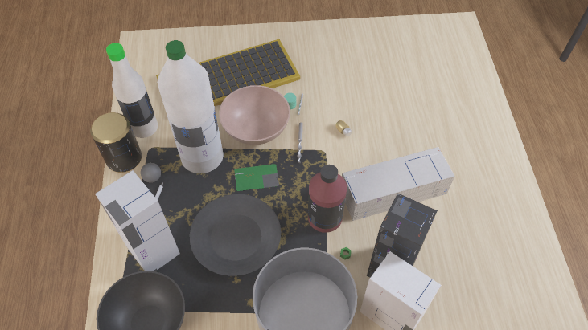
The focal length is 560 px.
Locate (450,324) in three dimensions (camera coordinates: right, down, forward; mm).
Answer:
(273, 280, 974)

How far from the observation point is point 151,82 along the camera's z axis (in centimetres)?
128.7

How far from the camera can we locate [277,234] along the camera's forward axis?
1051 mm

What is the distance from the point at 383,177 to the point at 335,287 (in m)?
0.227

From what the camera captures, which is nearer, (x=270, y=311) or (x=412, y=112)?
(x=270, y=311)

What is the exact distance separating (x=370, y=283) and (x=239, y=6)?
1.725 m

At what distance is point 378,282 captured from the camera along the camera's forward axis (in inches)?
33.72

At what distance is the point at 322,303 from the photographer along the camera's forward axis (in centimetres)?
99.2

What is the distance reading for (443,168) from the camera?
107.5 centimetres

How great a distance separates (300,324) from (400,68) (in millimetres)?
650

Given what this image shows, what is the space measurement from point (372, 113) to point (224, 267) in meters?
0.475

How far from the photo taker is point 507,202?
3.640ft

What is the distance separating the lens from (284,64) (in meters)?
1.293

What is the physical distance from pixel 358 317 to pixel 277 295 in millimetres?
149

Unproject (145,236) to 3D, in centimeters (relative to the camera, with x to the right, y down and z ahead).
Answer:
(-24.6, 11.8, 92.9)

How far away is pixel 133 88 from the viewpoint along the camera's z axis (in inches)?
42.66

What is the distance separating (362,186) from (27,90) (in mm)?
1550

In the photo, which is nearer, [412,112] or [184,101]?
[184,101]

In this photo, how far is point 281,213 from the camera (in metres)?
1.097

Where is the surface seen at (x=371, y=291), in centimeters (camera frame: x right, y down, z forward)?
(12.3, 20.3, 89.1)
